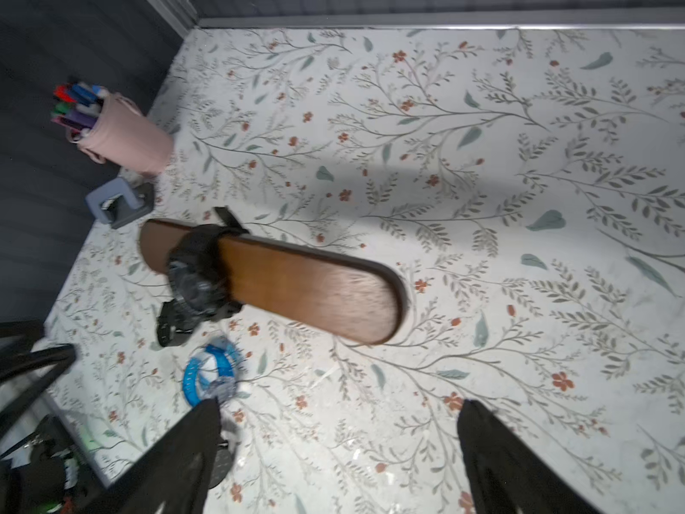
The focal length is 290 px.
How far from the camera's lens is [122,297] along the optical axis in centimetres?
48.8

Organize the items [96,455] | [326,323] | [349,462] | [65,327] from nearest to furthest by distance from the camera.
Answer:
[326,323], [349,462], [96,455], [65,327]

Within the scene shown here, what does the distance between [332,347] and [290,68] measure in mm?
414

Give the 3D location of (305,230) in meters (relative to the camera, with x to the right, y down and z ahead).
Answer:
(-0.049, -0.034, 0.384)

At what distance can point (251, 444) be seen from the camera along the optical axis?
1.127 feet

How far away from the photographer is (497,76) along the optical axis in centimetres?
33.6

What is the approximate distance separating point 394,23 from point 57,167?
0.660 meters

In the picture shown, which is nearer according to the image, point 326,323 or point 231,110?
point 326,323

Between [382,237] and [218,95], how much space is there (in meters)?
0.413

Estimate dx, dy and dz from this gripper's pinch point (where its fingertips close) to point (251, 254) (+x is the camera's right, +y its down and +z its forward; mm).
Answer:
(-66, -51, 113)

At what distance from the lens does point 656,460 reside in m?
0.221

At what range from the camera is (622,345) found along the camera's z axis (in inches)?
9.56

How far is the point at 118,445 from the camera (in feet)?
1.369

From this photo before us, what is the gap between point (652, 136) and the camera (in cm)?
26.8

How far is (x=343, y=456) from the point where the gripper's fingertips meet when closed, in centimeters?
25.3

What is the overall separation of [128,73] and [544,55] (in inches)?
29.58

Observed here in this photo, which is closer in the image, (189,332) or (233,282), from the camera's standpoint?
(233,282)

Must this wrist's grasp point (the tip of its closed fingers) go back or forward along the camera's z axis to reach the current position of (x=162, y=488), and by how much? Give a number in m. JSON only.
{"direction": "back", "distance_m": 0.029}

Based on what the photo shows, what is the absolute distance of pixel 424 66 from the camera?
1.229 ft

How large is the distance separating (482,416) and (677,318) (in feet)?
0.906

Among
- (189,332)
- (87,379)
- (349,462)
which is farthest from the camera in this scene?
(87,379)

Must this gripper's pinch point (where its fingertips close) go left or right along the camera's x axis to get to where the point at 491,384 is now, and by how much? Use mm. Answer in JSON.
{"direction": "right", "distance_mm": 138}

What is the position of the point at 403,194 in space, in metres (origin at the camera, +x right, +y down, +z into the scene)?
(0.073, -0.071, 0.346)

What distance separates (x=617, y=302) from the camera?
0.821ft

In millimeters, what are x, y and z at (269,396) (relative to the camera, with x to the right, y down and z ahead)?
(-88, 157, 349)

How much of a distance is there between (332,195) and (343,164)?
0.139ft

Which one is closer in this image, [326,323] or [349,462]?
[326,323]
